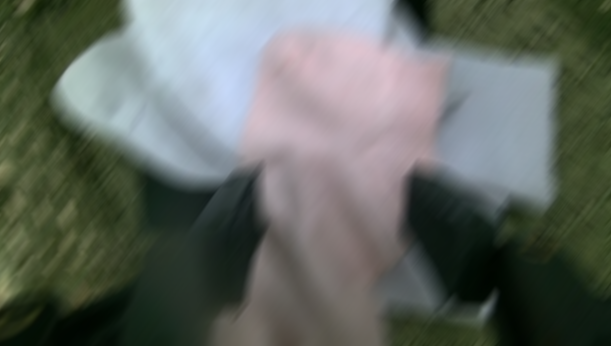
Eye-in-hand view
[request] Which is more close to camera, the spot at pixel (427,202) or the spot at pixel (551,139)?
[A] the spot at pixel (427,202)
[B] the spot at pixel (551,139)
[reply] A
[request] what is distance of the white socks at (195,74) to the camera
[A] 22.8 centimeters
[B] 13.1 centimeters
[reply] B
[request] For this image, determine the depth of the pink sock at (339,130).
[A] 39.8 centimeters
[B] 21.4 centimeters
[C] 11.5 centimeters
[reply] C
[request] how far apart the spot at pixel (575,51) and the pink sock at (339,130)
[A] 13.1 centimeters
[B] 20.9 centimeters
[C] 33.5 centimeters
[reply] A
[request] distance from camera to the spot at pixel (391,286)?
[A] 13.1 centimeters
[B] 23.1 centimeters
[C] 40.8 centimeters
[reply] A
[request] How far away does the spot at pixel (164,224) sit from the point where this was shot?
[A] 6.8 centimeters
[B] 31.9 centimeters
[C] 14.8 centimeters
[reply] C
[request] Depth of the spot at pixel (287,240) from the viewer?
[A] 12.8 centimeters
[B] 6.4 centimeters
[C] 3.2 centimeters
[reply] A
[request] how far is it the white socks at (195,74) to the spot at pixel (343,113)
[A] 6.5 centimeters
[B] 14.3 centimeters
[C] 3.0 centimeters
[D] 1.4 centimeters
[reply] A
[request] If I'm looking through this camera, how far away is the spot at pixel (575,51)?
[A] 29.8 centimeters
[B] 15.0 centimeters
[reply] B
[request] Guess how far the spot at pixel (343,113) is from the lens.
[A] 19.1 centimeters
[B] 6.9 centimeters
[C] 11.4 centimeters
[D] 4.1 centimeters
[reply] C
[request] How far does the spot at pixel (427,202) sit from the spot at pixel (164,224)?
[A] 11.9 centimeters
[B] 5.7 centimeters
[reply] A
